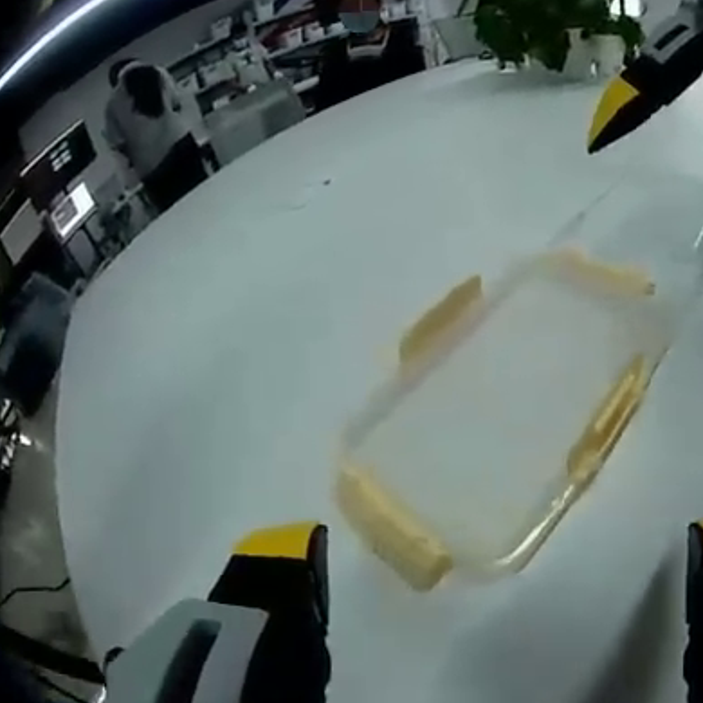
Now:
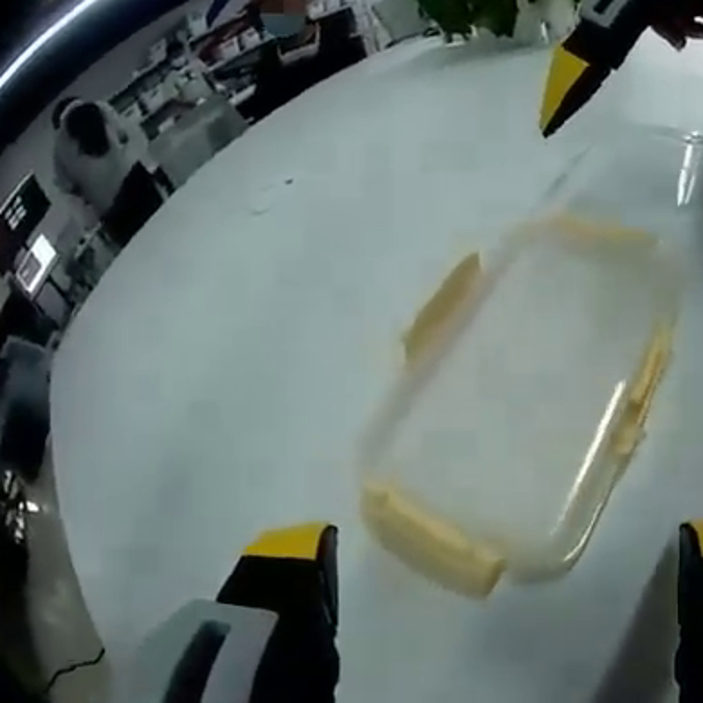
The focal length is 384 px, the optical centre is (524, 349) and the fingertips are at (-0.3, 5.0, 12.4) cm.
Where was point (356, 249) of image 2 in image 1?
[376, 256]
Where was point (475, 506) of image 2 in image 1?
[438, 503]
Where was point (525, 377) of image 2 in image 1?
[505, 395]
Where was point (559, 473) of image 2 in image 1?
[521, 484]
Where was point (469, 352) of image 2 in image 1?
[458, 366]
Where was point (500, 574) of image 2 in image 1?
[448, 568]
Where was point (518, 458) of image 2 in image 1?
[485, 466]
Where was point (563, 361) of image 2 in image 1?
[544, 387]
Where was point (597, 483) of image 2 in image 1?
[554, 500]
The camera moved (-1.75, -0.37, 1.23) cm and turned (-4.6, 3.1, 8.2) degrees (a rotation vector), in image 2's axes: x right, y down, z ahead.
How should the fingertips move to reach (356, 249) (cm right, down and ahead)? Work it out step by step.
Match in image 1: (376, 256)
Lens distortion: too large to triangulate
Estimated depth ≈ 25.6 cm
Right of the camera ≈ -12.4 cm
Down from the camera ≈ -7.4 cm
From the fingertips = (right, down, depth) − fingertips = (-12.4, -7.4, 25.6) − (-0.3, 5.0, 12.4) = (-12.1, -12.4, 13.2) cm
Is that point where the fingertips would close? no
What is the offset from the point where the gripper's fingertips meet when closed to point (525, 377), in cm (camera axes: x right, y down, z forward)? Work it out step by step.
Match in image 1: (505, 395)
Lens distortion: small
Without the rotation = (505, 395) rotated by (4.6, -3.1, -8.2) degrees = (489, 368)
Shift in x = 489 − 525 = -36 px
Pixels from centre = 489 − 524 = -35 px
Depth = (focal length × move right − pixels from centre × move ahead) ÷ shift = (384 × (-1.75) − (-35) × 1.23) ÷ (-36) = (-672 − (-43.05)) ÷ (-36) = -628.95 ÷ (-36) = 17.5 cm
Right of the camera = (x − centre x) × depth ÷ focal length = (525 − 524) × 17.5 ÷ 384 = 0.0 cm
Down from the camera = (y − centre y) × depth ÷ focal length = (377 − 349) × 17.5 ÷ 384 = 1.3 cm
From the fingertips = (right, down, depth) − fingertips = (0.0, 1.3, 17.5) − (-0.3, 5.0, 12.4) = (0.3, -3.7, 5.1) cm
Is that point where the fingertips would close? no
